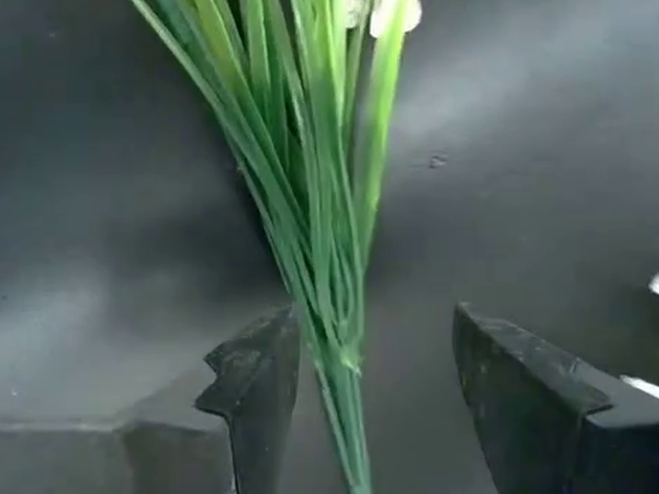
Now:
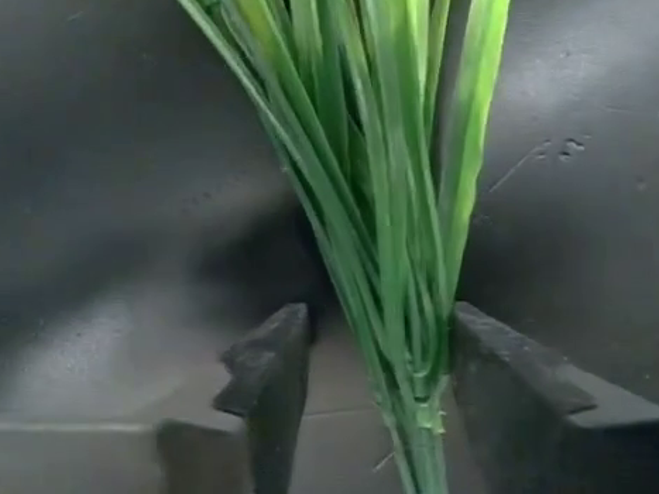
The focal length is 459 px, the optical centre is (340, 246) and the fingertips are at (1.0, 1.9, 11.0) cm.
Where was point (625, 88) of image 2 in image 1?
[472, 121]
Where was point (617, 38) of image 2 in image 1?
[464, 87]
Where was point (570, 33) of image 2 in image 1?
[434, 81]
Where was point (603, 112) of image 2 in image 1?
[457, 138]
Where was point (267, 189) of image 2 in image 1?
[208, 187]
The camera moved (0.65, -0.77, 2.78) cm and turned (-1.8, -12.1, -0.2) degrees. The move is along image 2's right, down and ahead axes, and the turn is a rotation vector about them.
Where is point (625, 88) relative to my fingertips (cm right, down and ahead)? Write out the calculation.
In image 1: (472, 121)
Lens distortion: small, but the point shifts too little to triangulate reliably
Depth: about 9.6 cm
Right of the camera = (x - centre x) * depth / focal length = (625 - 340) * 9.6 / 459 = 6.0 cm
Down from the camera = (y - centre y) * depth / focal length = (88 - 246) * 9.6 / 459 = -3.3 cm
Offset = (right, down, depth) - fingertips = (6.0, -3.3, 9.6) - (1.0, 1.9, 11.0) = (5.0, -5.2, -1.4) cm
Would the fingertips close on that exact spot? no
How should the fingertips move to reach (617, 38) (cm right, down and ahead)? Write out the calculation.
In image 1: (464, 87)
Lens distortion: small
Corrected for the turn = (464, 87) rotated by (1.8, 12.1, 0.2) degrees = (579, 57)
Parallax in x = 579 - 617 = -38 px
Pixels from centre = 579 - 340 = 239 px
Depth = (focal length * move right - pixels from centre * move ahead) / parallax = (459 * 0.65 - 239 * 2.78) / (-38) = (298.35 - 664.42) / (-38) = -366.07 / (-38) = 9.6 cm
Right of the camera = (x - centre x) * depth / focal length = (617 - 340) * 9.6 / 459 = 5.8 cm
Down from the camera = (y - centre y) * depth / focal length = (38 - 246) * 9.6 / 459 = -4.4 cm
Offset = (right, down, depth) - fingertips = (5.8, -4.4, 9.6) - (1.0, 1.9, 11.0) = (4.8, -6.3, -1.4) cm
Would the fingertips close on that exact spot? no
